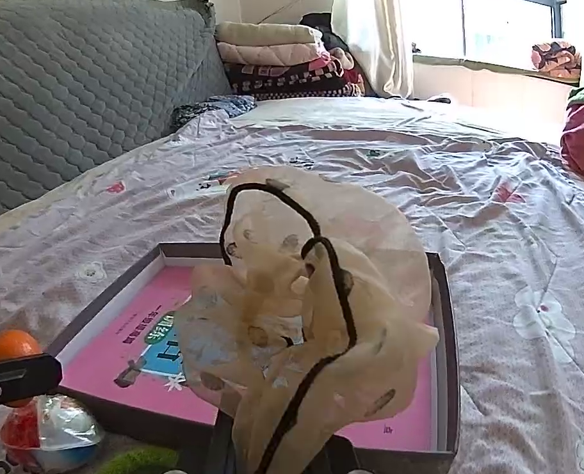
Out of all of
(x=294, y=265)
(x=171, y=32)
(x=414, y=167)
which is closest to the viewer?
(x=294, y=265)

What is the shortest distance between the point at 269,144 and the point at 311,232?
0.789m

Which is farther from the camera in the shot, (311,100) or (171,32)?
(311,100)

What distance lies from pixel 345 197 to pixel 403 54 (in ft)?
8.870

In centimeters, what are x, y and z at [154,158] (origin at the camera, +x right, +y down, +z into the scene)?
(-30.4, -18.4, 83.9)

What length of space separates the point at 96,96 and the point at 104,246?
0.779m

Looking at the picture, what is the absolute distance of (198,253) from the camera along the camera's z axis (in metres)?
0.427

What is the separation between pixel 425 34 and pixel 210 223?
3219 mm

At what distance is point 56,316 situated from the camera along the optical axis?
1.158ft

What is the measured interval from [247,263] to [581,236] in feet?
1.613

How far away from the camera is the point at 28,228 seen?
574mm

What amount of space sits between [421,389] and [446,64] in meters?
2.835

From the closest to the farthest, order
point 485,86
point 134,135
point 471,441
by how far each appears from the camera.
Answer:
1. point 471,441
2. point 134,135
3. point 485,86

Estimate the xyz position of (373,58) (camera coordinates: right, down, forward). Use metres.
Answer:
(0.539, -1.200, 2.388)

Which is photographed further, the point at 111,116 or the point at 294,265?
the point at 111,116

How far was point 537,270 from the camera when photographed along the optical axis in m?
0.372

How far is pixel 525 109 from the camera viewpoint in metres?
2.429

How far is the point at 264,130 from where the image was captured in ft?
3.344

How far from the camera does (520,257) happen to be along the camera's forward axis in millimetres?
399

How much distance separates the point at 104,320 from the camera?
1.104ft

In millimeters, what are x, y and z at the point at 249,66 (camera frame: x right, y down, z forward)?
(-202, -876, 1868)

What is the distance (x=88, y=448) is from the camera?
7.47 inches

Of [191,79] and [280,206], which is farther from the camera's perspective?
[191,79]
